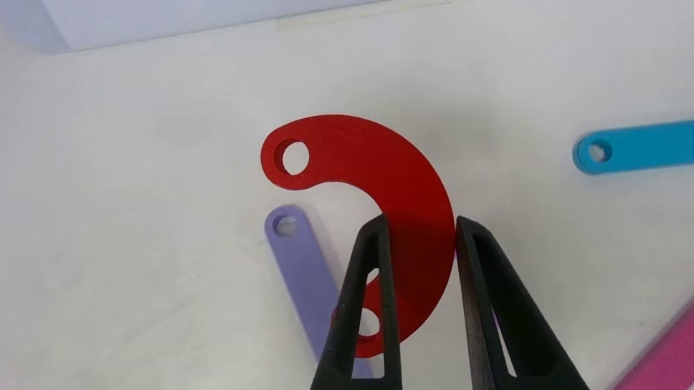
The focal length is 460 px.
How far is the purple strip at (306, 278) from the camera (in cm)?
19.0
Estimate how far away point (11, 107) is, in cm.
22.1
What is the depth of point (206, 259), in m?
0.202
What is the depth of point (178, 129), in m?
0.213
